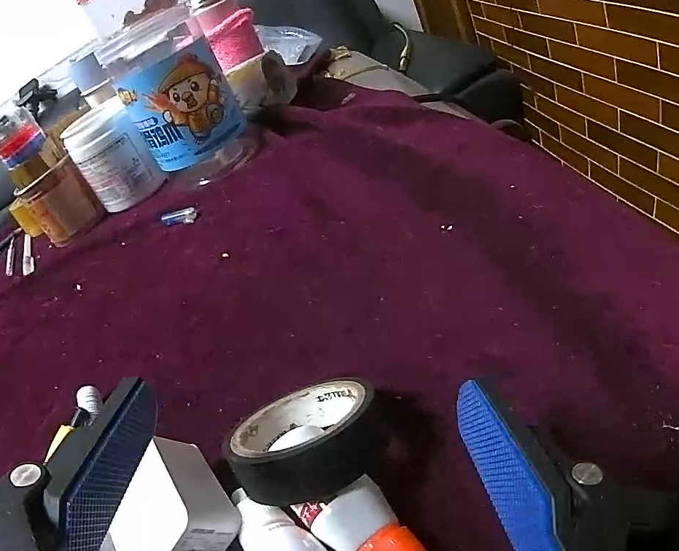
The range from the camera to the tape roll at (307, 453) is 12.7 cm.
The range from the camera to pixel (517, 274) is 19.9 cm.
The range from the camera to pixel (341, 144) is 33.2 cm.
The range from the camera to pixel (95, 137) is 38.5 cm.
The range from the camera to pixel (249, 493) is 13.6 cm.
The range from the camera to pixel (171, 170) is 39.6 cm.
